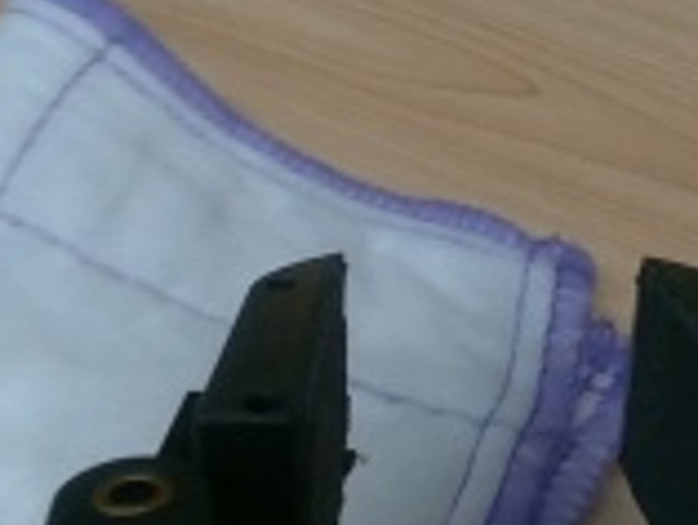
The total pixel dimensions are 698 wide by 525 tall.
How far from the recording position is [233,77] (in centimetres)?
21.1

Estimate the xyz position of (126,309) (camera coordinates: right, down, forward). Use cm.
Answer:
(-4.0, 0.9, 17.7)

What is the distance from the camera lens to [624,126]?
197mm

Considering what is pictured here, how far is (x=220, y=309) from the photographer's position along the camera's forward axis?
175 millimetres

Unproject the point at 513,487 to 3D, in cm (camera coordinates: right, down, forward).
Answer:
(2.6, 3.5, 15.0)

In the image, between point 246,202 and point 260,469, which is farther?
point 246,202

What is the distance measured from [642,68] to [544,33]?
0.023 meters

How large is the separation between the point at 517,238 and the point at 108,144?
82 millimetres

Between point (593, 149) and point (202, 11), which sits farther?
point (202, 11)

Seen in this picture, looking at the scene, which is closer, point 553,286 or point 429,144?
point 553,286

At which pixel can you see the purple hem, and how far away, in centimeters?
(544, 433), 15.5 centimeters

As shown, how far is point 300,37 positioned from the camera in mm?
218

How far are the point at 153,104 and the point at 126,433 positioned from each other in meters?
0.070

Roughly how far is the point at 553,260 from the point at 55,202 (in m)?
0.095

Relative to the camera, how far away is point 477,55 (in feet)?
0.694

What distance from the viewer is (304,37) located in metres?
0.218

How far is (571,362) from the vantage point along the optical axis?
162mm

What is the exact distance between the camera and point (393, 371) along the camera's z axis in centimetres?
16.6
